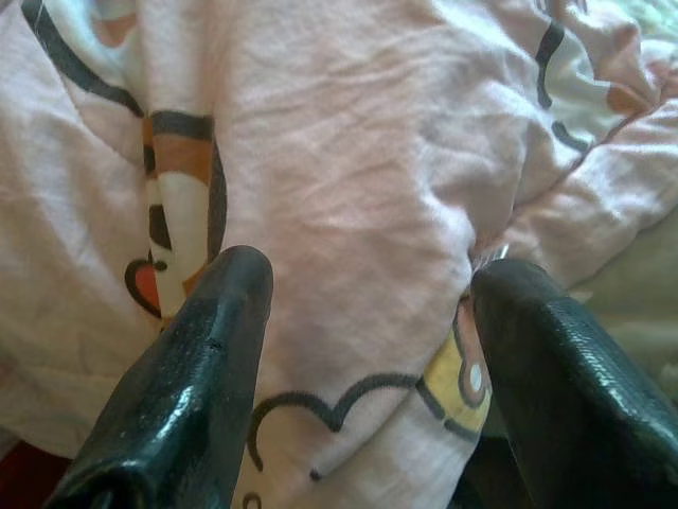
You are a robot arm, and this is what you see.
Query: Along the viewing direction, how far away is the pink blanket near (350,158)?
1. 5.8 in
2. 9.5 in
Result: 1.
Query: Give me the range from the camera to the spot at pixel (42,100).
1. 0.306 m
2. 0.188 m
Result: 2.
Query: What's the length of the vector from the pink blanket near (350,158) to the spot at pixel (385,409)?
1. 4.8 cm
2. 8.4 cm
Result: 2.
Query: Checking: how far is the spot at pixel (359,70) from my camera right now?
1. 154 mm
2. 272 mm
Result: 1.
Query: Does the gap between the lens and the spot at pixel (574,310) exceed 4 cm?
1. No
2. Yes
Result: 2.
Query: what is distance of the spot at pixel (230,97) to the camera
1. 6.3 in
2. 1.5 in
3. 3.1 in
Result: 1.
